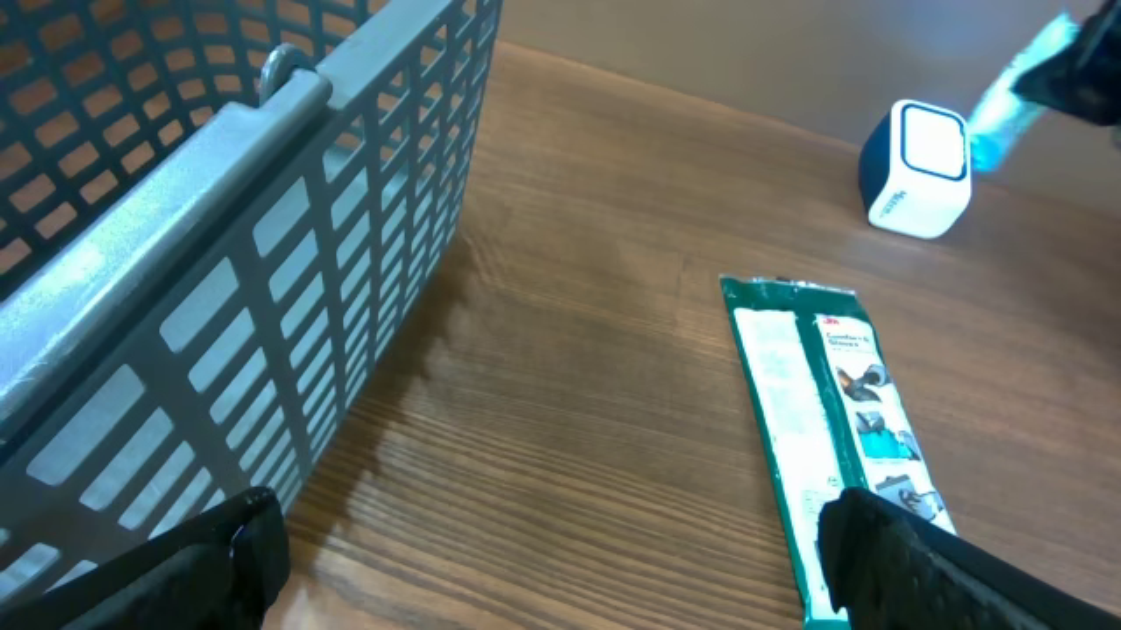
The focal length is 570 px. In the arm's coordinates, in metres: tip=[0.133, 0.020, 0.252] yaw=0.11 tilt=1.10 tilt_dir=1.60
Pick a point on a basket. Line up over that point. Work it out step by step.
Basket: at (235, 174)
Where the gripper would land: below the picture
Error right in the picture ~ -0.076 m
Error up in the picture ~ 0.074 m
Picture right, in the arm's axes = (cos(yaw), sin(yaw)) = (cos(0.11), sin(0.11)) = (0.994, 0.110)
Picture up, in the arm's axes = (-sin(yaw), cos(yaw)) = (-0.110, 0.994)
Move = error right * picture right + error up * picture up = -0.076 * (0.994, 0.110) + 0.074 * (-0.110, 0.994) = (-0.084, 0.065) m
Goal = tip + move = (0.133, 0.020) + (-0.084, 0.065) = (0.049, 0.085) m
Distance to move = sqrt((-0.084)**2 + 0.065**2) = 0.106 m
Lined up already (within 0.02 m)? 0.106 >= 0.02, so no
